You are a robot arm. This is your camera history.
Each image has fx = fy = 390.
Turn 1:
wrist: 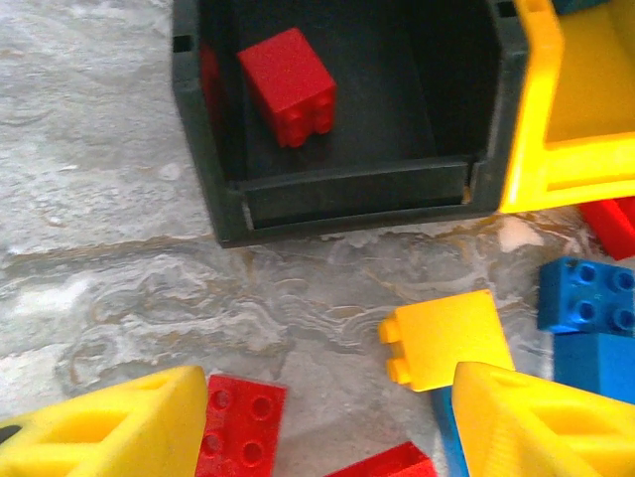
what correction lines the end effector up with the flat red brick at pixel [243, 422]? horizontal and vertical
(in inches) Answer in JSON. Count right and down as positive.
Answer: {"right_in": -1.3, "down_in": 2.2}
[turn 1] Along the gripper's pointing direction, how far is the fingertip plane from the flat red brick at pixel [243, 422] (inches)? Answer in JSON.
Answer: {"value_in": 1.4}
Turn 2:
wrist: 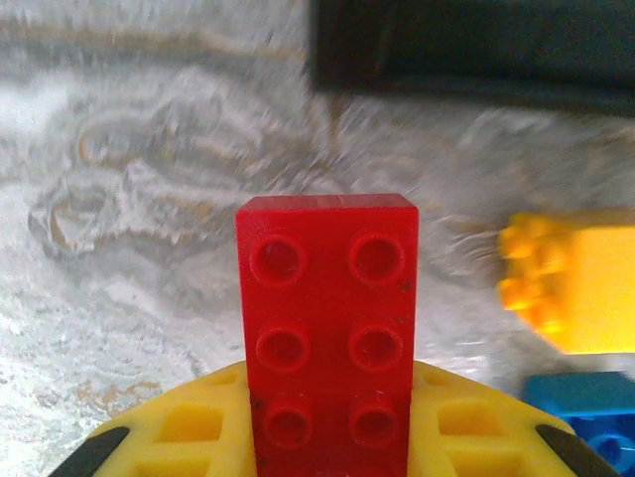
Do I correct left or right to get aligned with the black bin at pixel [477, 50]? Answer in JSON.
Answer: {"value": "right"}
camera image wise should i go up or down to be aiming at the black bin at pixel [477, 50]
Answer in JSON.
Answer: {"value": "up"}
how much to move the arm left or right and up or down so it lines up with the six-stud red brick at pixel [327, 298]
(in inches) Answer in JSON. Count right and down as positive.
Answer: {"right_in": 0.0, "down_in": -1.3}
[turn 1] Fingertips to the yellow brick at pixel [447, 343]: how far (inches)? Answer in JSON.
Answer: {"value_in": 2.8}
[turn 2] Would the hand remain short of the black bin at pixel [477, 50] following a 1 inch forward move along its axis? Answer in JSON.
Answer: {"value": true}
